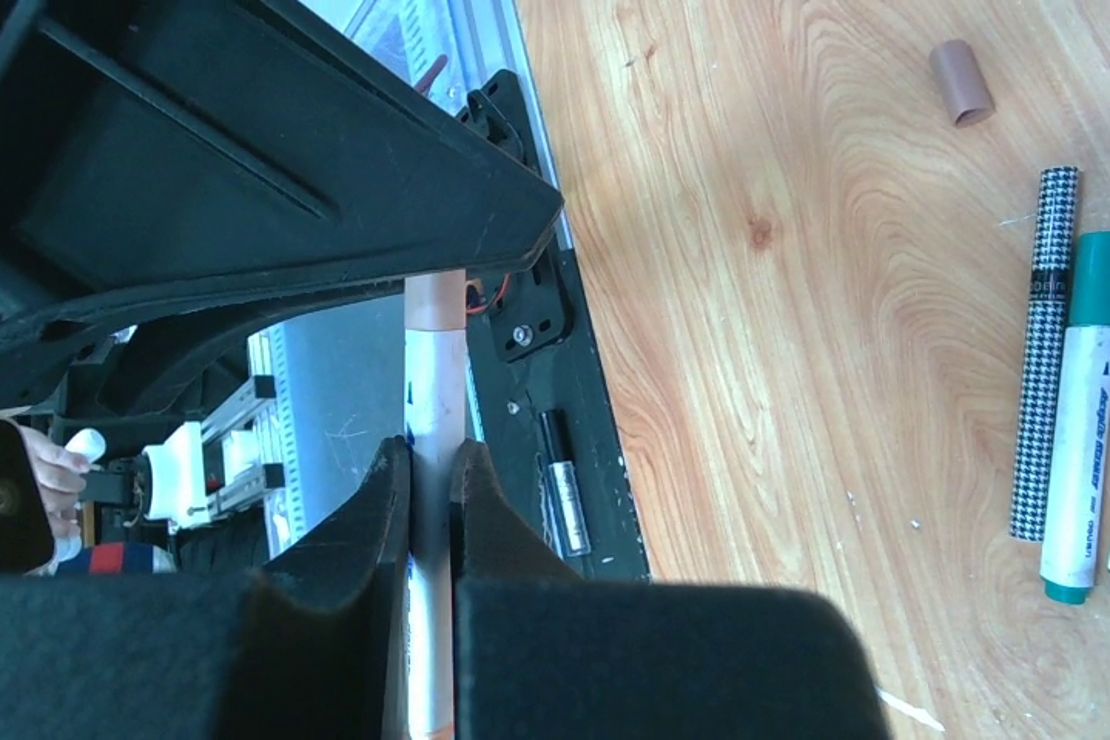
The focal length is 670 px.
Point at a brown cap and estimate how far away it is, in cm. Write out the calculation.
Position in the image: (967, 99)
Endpoints: (945, 44), (977, 122)
Span in the image = √((977 - 945)² + (122 - 44)²) = 84 px
Physical span ≈ 3.3 cm
Distance from the camera = focal length · physical span / span in the image = 670 · 3.3 / 84 = 26.3 cm
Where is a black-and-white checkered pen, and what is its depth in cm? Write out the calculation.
Position in the image: (1058, 191)
Endpoints: (1026, 540), (1060, 167)
Span in the image = √((1060 - 1026)² + (540 - 167)²) = 375 px
Physical span ≈ 12.8 cm
Distance from the camera = focal length · physical span / span in the image = 670 · 12.8 / 375 = 22.9 cm
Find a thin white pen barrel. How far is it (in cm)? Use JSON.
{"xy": [435, 292], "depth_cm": 12.9}
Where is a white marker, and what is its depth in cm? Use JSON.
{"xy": [1076, 484], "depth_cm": 21.8}
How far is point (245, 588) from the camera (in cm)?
3.5
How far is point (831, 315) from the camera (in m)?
0.291
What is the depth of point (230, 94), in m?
0.106
